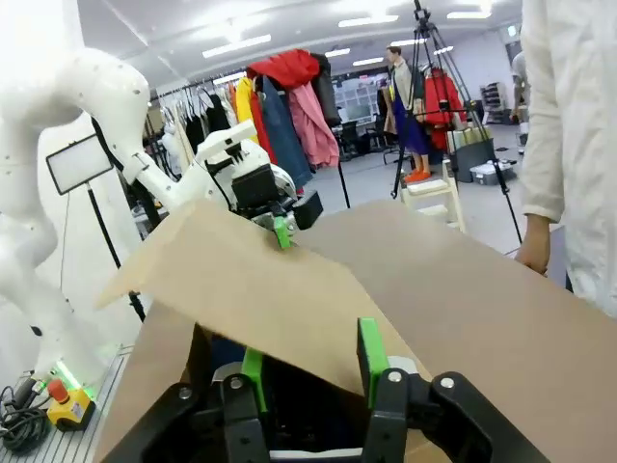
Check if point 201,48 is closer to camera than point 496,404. Nope.
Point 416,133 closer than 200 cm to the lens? Nope.
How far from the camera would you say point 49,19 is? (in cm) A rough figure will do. 118 cm.
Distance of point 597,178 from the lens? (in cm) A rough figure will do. 31 cm.
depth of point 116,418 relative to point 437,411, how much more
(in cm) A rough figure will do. 26 cm.
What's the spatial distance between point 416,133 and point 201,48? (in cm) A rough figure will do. 311 cm.
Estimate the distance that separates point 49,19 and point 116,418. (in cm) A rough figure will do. 194 cm.
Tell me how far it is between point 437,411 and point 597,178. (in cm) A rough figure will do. 39 cm.
